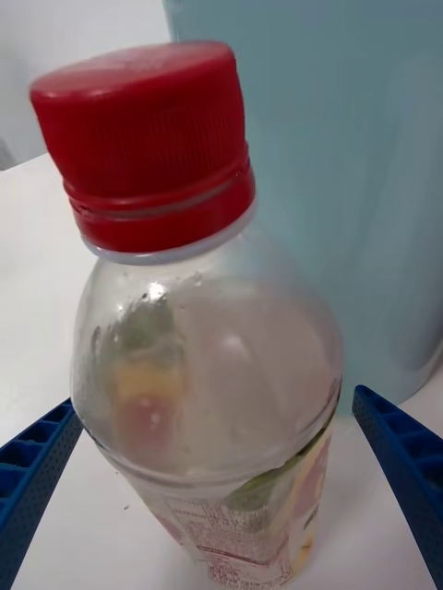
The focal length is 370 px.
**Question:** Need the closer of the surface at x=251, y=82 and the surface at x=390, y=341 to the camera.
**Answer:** The surface at x=251, y=82

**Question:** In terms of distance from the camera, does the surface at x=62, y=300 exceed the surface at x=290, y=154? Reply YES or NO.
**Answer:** YES

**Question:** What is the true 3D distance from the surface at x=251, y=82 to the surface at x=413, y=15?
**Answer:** 4.4 cm

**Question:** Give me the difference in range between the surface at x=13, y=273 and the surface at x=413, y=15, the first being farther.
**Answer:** 30.5 cm

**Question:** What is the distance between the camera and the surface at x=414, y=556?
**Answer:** 17.0 cm

